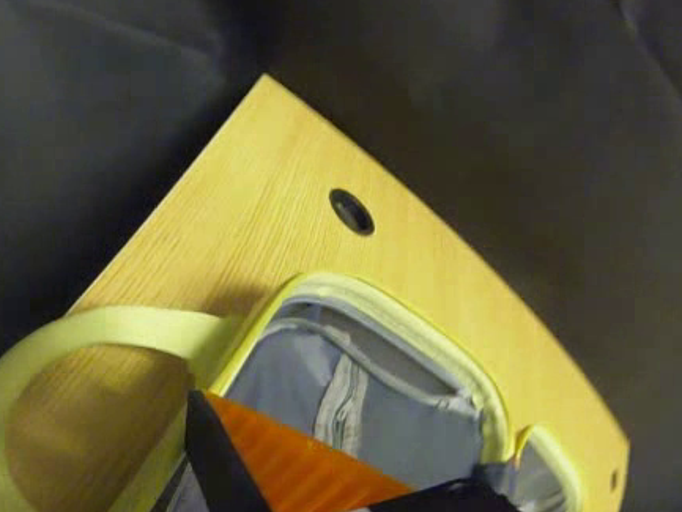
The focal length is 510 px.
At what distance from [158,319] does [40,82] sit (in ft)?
1.373

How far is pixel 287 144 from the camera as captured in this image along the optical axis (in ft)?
1.587

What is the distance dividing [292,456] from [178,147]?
571mm

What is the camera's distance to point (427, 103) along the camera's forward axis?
1.713 ft

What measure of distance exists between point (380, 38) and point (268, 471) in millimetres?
473

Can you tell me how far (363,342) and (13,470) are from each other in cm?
19.9

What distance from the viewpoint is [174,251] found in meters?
0.289

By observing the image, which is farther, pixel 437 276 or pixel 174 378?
pixel 437 276

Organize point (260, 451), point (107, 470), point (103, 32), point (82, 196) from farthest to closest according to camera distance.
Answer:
point (82, 196)
point (103, 32)
point (107, 470)
point (260, 451)

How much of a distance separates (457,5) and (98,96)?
415 mm

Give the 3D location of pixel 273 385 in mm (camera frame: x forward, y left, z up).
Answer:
(247, 29, -72)

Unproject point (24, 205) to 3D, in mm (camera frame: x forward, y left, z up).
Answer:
(547, 401, 70)

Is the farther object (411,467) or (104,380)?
(411,467)

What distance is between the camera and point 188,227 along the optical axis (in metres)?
0.311

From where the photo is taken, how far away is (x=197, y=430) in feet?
0.455

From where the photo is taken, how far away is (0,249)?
22.89 inches

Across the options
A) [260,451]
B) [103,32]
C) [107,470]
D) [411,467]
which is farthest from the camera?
[103,32]

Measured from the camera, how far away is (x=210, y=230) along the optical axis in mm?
325

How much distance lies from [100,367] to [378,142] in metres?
0.460

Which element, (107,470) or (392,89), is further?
(392,89)

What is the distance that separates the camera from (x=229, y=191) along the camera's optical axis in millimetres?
368

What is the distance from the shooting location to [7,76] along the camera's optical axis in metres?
0.420

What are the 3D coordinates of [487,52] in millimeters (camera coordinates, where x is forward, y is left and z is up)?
(463, -170, 208)
